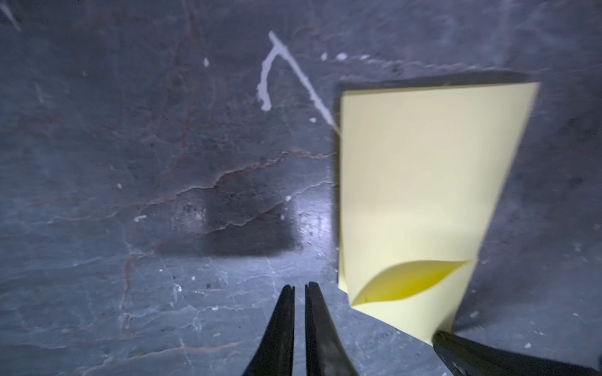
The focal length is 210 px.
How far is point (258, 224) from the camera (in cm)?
10.0
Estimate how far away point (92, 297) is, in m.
0.096
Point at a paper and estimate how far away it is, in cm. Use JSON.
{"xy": [429, 143], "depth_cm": 10.2}
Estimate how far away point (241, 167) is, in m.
0.089
